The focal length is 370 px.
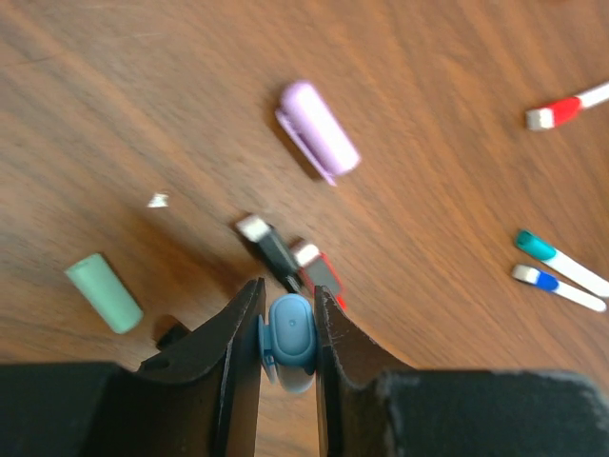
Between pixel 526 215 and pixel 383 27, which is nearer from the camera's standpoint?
pixel 383 27

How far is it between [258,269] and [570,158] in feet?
0.75

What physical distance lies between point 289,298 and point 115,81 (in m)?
0.10

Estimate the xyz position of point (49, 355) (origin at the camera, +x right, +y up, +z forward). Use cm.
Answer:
(-10.0, -4.7, 14.0)

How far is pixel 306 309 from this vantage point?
0.395 ft

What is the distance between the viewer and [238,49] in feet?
0.49

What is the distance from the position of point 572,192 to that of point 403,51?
17.0 cm

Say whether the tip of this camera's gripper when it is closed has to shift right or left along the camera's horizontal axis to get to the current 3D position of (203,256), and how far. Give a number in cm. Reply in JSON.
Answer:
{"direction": "left", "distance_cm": 3.8}

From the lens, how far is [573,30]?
0.23 meters

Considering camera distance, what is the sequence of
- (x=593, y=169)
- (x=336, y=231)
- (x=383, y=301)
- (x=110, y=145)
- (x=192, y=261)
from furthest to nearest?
(x=593, y=169)
(x=383, y=301)
(x=336, y=231)
(x=192, y=261)
(x=110, y=145)

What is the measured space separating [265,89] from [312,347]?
0.352ft

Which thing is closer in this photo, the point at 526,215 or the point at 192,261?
the point at 192,261

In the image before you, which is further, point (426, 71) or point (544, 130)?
point (544, 130)

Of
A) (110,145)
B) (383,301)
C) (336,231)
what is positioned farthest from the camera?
(383,301)

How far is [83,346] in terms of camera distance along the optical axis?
0.475 feet

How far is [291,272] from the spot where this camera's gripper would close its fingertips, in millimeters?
20

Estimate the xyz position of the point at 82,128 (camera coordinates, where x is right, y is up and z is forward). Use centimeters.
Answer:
(-8.2, 3.7, 13.2)

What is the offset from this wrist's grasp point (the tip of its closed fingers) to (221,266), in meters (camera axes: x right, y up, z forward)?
(-0.031, 0.009, 0.014)

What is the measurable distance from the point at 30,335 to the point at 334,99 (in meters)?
0.16

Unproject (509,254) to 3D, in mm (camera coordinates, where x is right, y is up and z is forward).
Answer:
(131, -15, 242)

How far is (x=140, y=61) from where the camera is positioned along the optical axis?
13.6cm

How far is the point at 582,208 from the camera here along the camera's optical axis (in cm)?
26.7

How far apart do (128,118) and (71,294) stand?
0.07m

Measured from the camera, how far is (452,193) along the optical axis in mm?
212

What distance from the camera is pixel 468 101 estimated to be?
0.20m

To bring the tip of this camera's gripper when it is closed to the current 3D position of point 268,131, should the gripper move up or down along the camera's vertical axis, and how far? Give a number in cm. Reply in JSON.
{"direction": "up", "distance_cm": 6.8}

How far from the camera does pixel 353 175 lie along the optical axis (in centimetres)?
18.3
